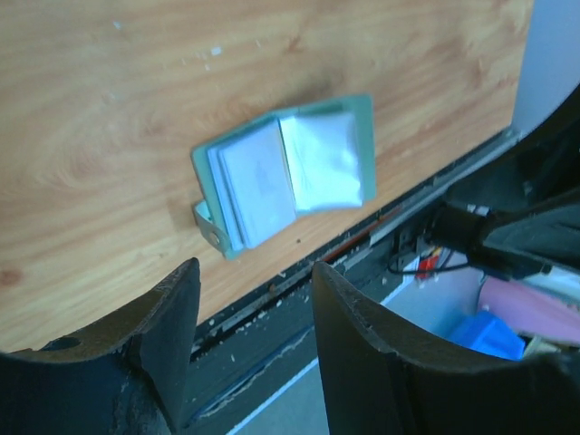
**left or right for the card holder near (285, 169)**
Right.

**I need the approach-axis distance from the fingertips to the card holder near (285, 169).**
About 162 millimetres.

